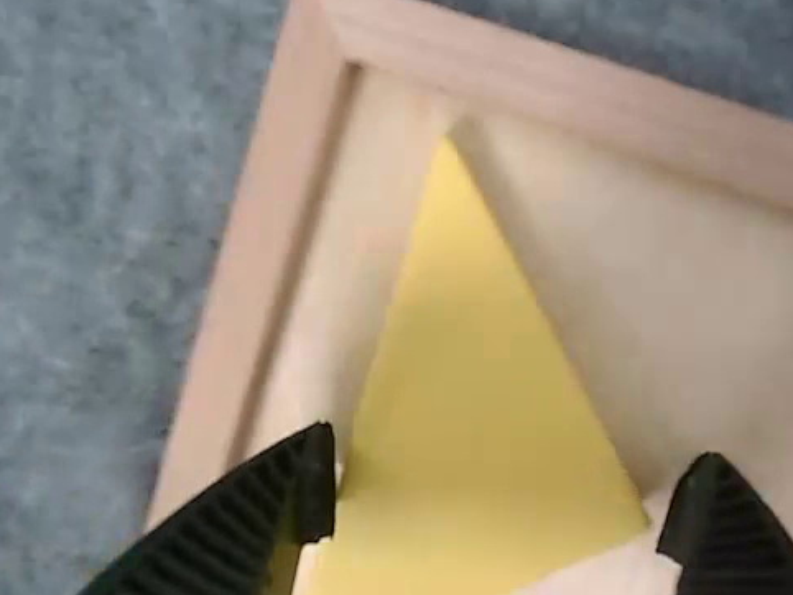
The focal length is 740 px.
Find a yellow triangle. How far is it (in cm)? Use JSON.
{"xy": [486, 480], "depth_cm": 11.8}
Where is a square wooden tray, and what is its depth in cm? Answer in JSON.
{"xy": [709, 245], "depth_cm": 11.5}
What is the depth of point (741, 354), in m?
0.118
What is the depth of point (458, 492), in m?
0.120
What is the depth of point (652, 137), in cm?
10.7
